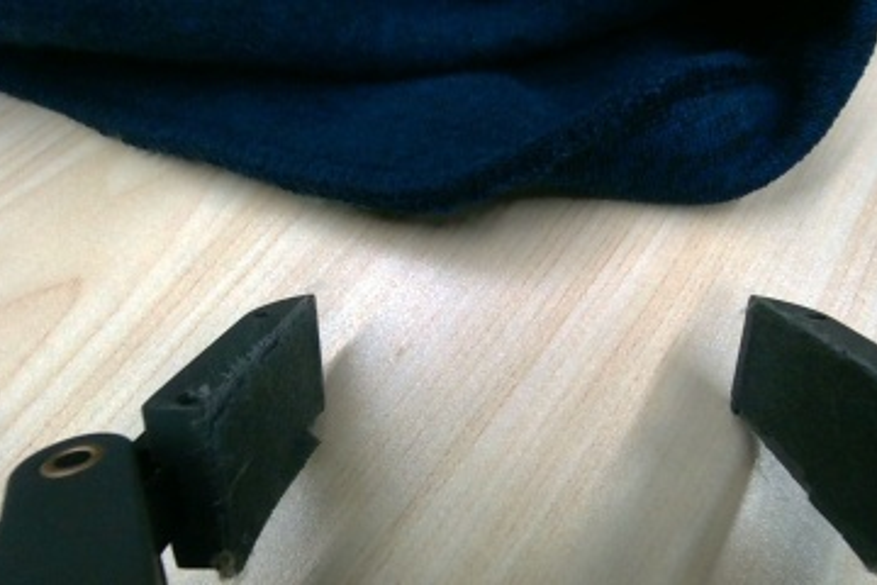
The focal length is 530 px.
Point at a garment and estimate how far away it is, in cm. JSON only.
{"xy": [454, 98], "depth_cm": 12.3}
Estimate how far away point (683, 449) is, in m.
0.101
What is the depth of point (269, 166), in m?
0.118
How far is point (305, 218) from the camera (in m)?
0.120
